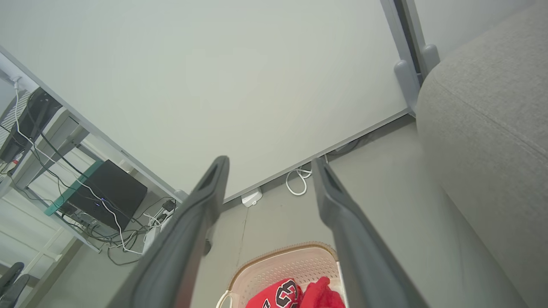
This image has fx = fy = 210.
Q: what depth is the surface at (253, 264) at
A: 51.2 cm
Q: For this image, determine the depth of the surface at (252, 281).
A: 53.1 cm
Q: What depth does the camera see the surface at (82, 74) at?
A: 62.0 cm
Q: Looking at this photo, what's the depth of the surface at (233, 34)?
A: 55.4 cm
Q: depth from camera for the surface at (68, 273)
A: 173.9 cm
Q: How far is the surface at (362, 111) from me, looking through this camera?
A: 68.3 cm
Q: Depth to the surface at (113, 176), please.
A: 179.7 cm
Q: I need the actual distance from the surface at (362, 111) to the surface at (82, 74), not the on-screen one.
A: 88.9 cm
